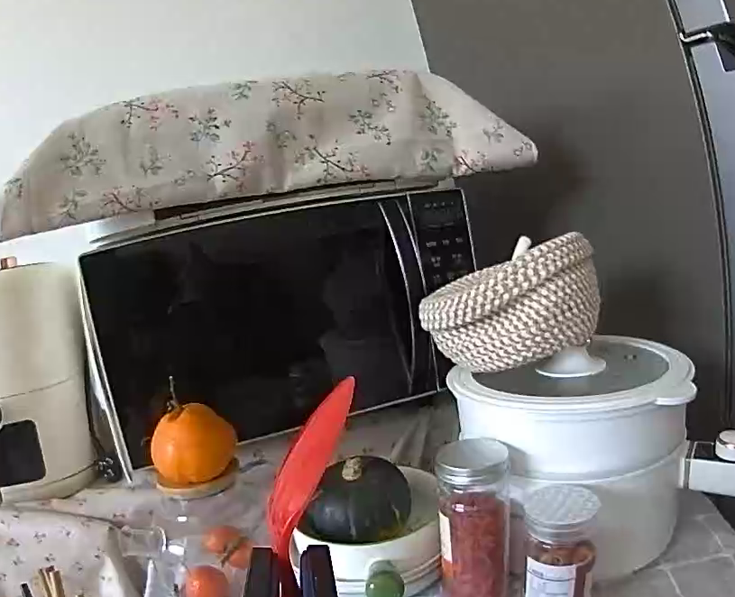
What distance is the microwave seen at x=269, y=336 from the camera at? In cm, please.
~59.3 cm
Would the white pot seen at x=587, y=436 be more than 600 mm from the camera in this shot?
no
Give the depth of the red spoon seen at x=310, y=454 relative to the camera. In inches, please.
~5.4 in
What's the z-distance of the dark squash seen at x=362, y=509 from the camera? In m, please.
~0.460 m
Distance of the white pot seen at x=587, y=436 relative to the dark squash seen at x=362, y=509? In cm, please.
~20.4 cm
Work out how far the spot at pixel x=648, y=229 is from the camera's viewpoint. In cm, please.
~62.0 cm
